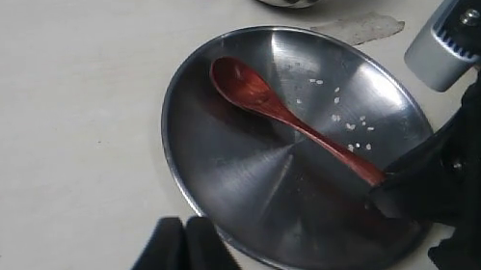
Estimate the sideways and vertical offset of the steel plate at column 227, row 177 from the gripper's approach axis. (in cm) right by 3.2 cm and down by 7.5 cm
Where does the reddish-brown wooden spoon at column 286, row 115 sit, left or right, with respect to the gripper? right
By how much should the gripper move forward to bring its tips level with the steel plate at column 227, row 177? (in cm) about 19.1 cm
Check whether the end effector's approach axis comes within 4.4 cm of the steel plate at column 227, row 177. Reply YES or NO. NO
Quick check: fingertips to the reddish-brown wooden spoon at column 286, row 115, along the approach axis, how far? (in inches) about 9.2 in
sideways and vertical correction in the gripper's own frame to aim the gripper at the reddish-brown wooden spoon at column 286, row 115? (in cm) right by 7.9 cm and down by 4.4 cm
